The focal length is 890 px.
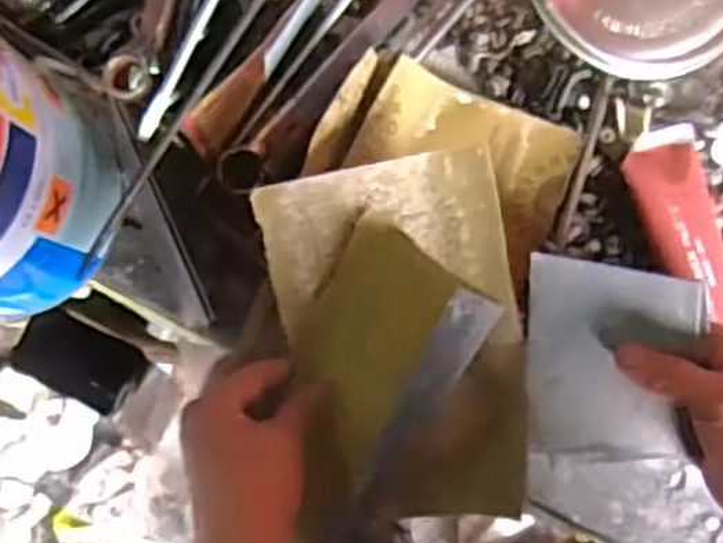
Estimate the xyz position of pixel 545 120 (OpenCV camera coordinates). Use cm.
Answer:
(11.6, -9.6, 58.4)

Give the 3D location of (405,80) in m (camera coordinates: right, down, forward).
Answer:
(0.027, -0.120, 0.572)

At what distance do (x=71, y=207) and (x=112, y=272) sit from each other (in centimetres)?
8.9

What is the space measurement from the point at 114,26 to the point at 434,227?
0.243 m

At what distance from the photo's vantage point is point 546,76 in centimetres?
60.1

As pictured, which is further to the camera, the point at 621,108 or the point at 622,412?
the point at 621,108

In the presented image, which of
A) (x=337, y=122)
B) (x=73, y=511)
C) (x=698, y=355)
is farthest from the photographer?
(x=73, y=511)

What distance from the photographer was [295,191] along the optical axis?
53.1cm

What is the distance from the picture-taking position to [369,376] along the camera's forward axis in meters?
0.537

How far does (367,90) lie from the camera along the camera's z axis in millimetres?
566

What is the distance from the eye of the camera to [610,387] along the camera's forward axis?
52.6 cm

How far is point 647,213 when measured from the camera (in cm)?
56.4

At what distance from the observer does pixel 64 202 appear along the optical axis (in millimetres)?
497

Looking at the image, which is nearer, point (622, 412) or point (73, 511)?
point (622, 412)

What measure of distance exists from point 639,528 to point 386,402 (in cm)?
17.4

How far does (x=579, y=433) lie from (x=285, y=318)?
18.7cm

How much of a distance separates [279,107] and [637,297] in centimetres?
26.0

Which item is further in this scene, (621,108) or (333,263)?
(621,108)

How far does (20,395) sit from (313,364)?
3.087ft

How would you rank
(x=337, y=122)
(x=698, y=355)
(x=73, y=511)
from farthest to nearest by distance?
(x=73, y=511) > (x=337, y=122) > (x=698, y=355)

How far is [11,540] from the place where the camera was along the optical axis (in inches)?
51.69

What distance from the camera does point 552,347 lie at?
52.9cm

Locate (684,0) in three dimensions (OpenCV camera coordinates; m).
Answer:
(0.208, -0.176, 0.605)
